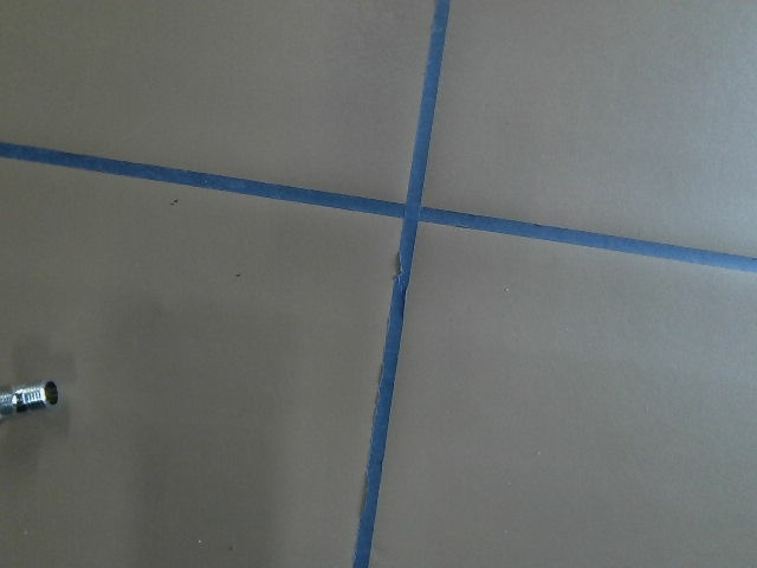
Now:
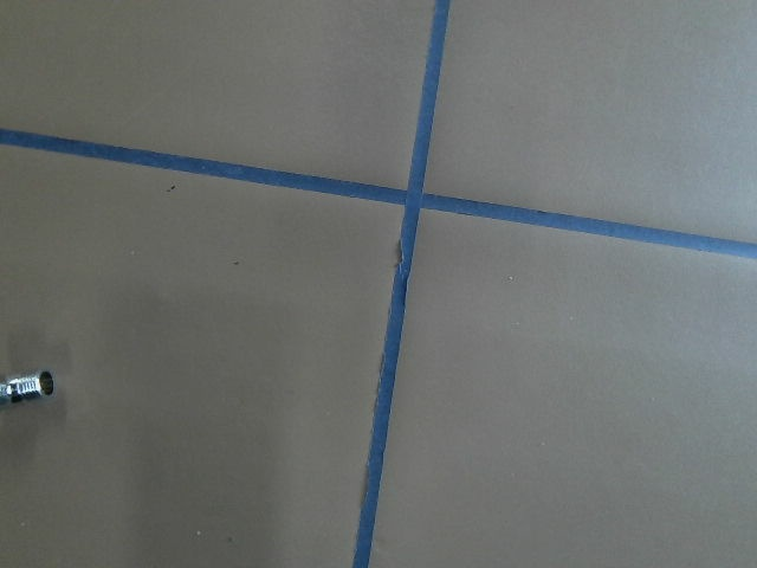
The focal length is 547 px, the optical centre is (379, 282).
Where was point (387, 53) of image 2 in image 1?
[386, 70]
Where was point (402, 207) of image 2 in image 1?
[401, 220]
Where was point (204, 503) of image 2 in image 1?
[205, 512]
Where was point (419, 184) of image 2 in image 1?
[417, 197]
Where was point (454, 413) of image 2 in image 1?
[452, 423]
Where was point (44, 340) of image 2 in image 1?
[48, 350]
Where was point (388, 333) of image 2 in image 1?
[387, 343]
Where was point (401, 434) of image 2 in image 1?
[400, 444]
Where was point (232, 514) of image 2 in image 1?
[233, 522]
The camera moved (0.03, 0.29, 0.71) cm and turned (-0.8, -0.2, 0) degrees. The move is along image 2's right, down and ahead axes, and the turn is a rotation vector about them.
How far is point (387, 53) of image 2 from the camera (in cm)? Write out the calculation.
Same point in image 1: (386, 70)
Lens distortion: small
Without the rotation = (386, 70) rotated by (0.8, 0.2, 0) degrees = (388, 61)
Shift in y = 61 - 53 = 8 px, too small to triangulate
Depth ≈ 37.0 cm
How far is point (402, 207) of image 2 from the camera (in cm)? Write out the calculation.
Same point in image 1: (401, 220)
Lens distortion: small
Without the rotation = (401, 220) rotated by (0.8, 0.2, 0) degrees = (403, 212)
Shift in y = 212 - 207 = 5 px, too small to triangulate
Depth ≈ 36.6 cm
